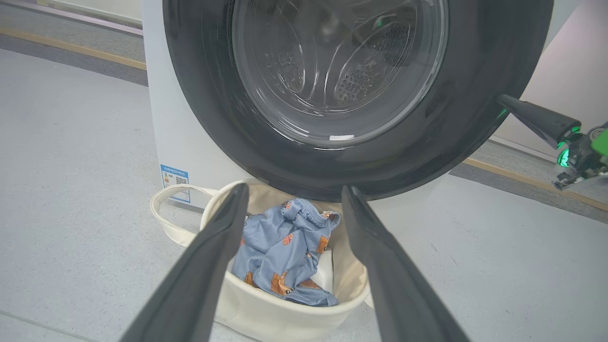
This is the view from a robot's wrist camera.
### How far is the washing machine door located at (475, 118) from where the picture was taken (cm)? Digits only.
35.2

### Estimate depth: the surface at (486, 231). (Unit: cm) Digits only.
91.6

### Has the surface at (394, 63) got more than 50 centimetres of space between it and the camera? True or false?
False

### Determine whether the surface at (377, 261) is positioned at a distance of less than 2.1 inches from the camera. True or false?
False

